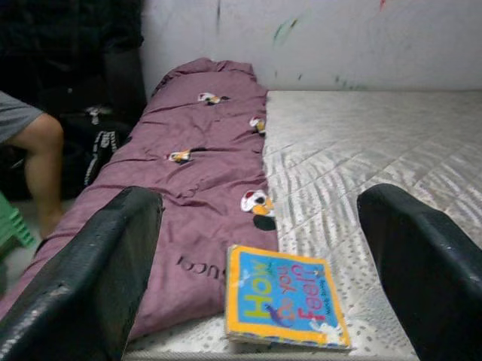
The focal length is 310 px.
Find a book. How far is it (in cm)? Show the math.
Location: (285, 298)
Opposite edges: (226, 291), (339, 301)
Apparent span = sqrt((339 - 226)^2 + (301 - 291)^2) = 113 px
Physical span: about 17.9 cm
Distance = focal length * physical span / apparent span = 310 * 17.9 / 113 = 49.1 cm
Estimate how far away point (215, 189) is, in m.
0.709
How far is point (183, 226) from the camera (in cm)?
60.8
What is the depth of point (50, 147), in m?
0.980
